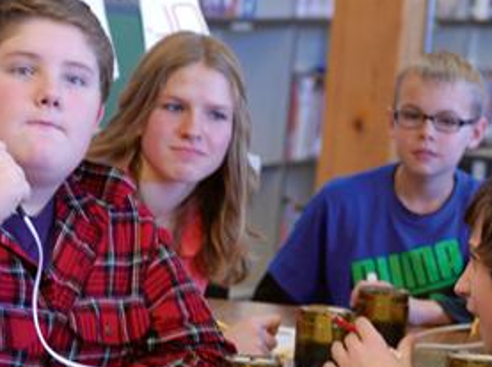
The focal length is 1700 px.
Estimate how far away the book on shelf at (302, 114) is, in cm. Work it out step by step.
Edges: (310, 70), (300, 161)
True size ≈ 34.7 cm
Apparent size = √((310 - 300)² + (161 - 70)²) = 92 px
Distance = focal length × true size / apparent size = 1700 × 34.7 / 92 = 641.2 cm
